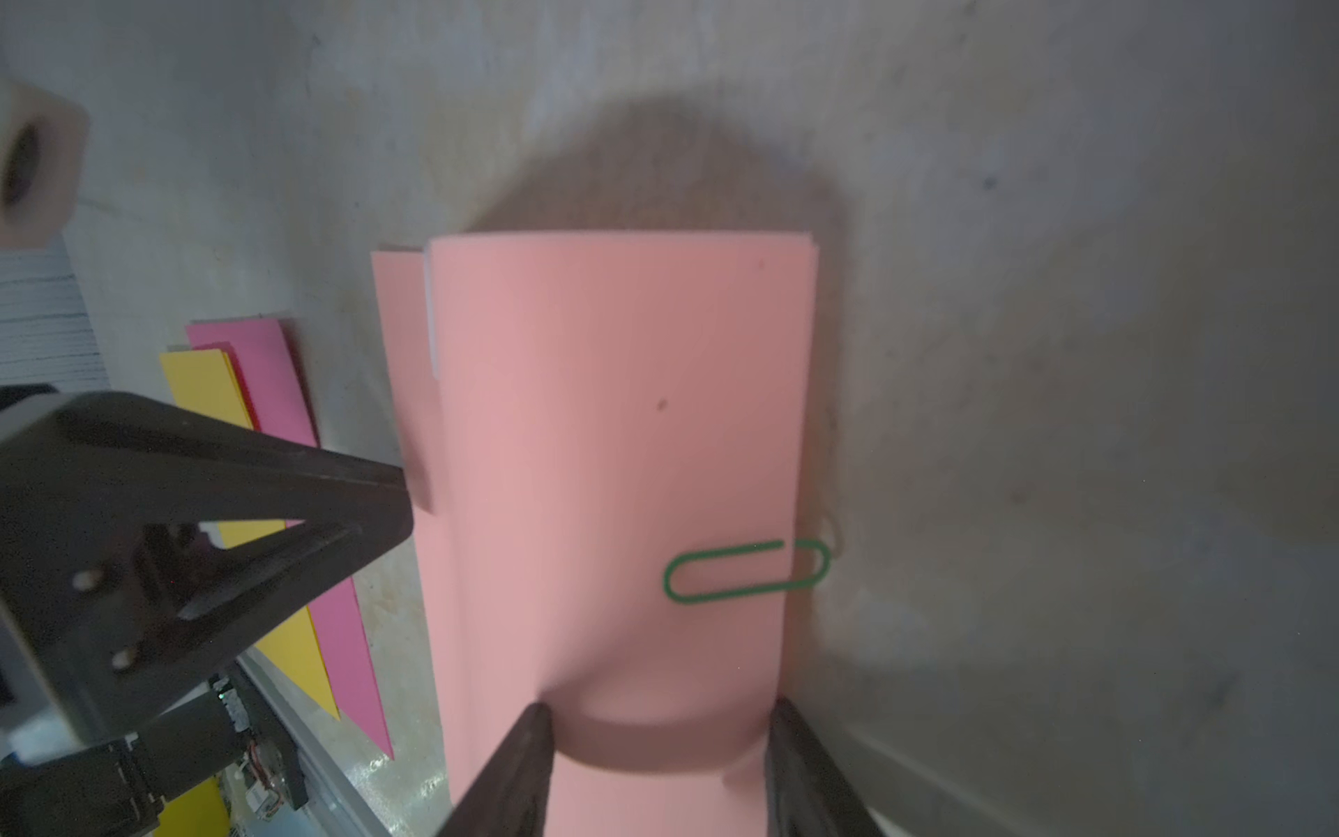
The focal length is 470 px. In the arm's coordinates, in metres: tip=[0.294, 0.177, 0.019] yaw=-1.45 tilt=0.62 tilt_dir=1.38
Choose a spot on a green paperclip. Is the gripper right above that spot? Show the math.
Green paperclip: pixel (746, 572)
Where the gripper would land: (664, 713)
Offset right in the image ~ 0.015 m
Offset up in the image ~ 0.034 m
Image right, in the arm's axes = (cos(yaw), sin(yaw)) = (cos(-1.45), sin(-1.45)) = (0.121, -0.993)
Image up, in the arm's axes = (-sin(yaw), cos(yaw)) = (0.993, 0.121)
Move = offset right * image right + offset up * image up = 0.015 * (0.121, -0.993) + 0.034 * (0.993, 0.121) = (0.036, -0.011) m
Target = tip + move = (0.294, 0.177) + (0.036, -0.011) = (0.330, 0.166) m
Length of the move = sqrt(0.036**2 + (-0.011)**2) = 0.038 m
Lined up (within 0.02 m)? 0.038 >= 0.02, so no
